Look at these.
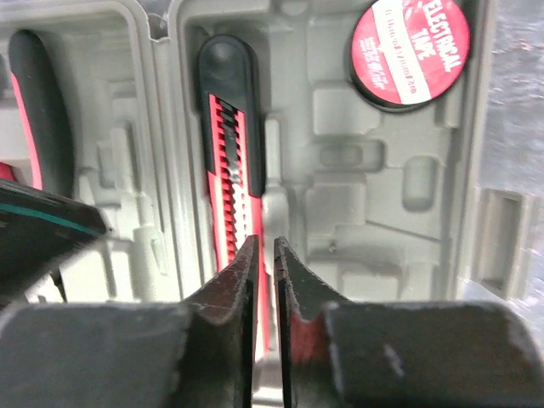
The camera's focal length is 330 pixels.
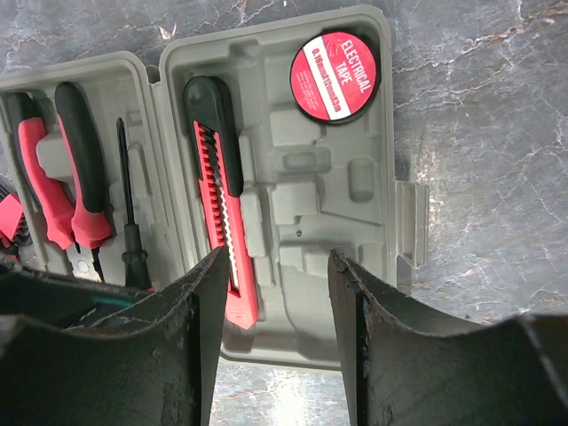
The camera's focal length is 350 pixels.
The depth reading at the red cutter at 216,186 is 8 inches.
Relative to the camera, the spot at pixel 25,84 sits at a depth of 9 inches.
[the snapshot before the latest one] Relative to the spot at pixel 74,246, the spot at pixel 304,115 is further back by 1 inch.
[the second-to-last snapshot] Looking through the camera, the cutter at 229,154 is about 6 inches away.
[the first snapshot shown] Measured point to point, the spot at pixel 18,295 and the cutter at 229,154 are 4 inches apart.
